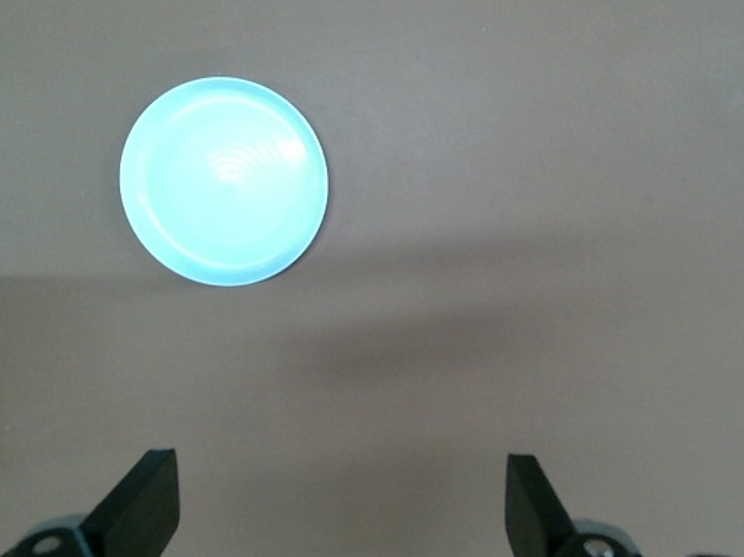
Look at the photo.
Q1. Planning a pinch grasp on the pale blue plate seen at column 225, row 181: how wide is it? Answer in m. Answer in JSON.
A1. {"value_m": 0.186}

